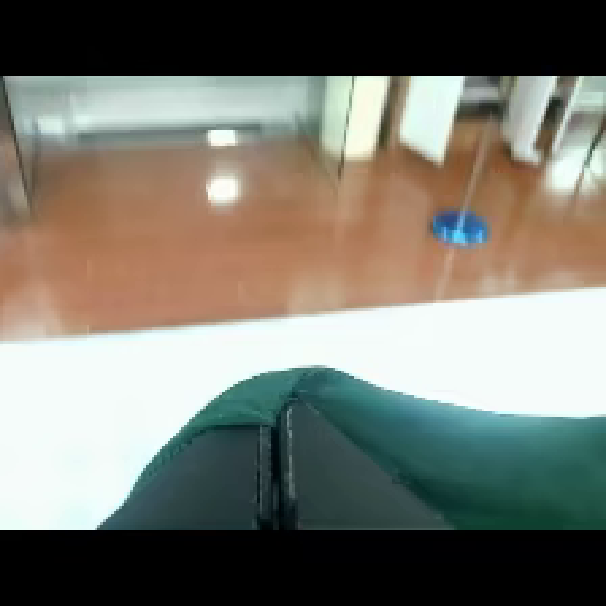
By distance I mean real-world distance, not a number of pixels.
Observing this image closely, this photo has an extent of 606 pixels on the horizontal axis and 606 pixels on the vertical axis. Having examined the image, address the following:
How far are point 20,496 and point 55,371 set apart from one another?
0.211 metres

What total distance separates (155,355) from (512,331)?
581 millimetres

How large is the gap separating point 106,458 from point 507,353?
0.630 m

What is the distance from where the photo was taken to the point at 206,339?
1026 millimetres

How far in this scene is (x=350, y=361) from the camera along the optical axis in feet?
3.304

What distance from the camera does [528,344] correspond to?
1053 mm

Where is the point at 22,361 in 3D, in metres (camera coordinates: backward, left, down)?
(-0.968, 0.386, 0.071)

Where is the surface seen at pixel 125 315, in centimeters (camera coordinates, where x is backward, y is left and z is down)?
(-105.4, 25.4, 0.3)

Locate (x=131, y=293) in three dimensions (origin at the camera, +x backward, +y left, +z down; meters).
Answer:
(-1.097, 0.255, -0.034)

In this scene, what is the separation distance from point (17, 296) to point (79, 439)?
336 millimetres

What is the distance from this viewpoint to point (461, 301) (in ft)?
3.725

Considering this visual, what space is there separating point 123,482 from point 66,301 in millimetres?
378

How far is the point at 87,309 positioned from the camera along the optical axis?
106.1cm

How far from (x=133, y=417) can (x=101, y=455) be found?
73mm

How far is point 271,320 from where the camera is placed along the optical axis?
1.066 metres

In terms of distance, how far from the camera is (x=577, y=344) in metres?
1.059

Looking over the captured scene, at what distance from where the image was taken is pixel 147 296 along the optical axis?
3.589ft

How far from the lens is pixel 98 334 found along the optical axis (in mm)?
1023
